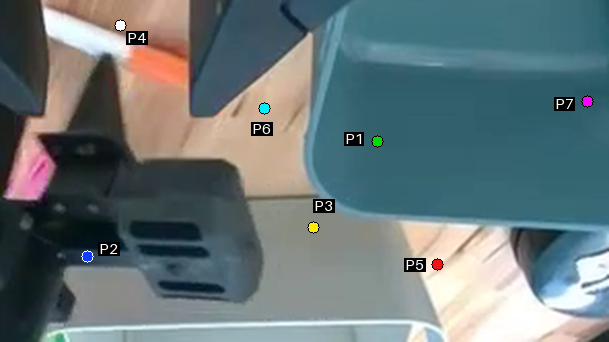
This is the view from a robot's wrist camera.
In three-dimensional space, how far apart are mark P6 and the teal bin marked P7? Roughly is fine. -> 5 inches
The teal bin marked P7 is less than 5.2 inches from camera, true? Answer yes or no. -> No
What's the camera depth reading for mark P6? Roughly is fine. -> 12 inches
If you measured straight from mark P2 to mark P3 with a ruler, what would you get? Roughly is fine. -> 6 inches
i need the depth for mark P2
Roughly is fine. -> 8 inches
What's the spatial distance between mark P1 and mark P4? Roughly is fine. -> 4 inches
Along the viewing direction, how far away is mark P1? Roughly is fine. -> 11 inches
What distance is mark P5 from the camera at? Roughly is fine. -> 16 inches
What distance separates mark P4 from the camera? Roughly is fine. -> 11 inches
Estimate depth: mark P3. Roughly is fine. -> 13 inches
